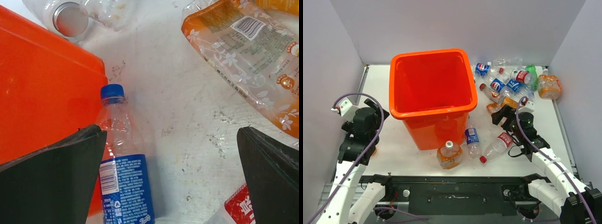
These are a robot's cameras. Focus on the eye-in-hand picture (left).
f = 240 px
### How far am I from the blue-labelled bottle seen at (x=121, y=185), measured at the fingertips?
0.14 meters

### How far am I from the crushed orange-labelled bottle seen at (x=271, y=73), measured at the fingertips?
0.12 meters

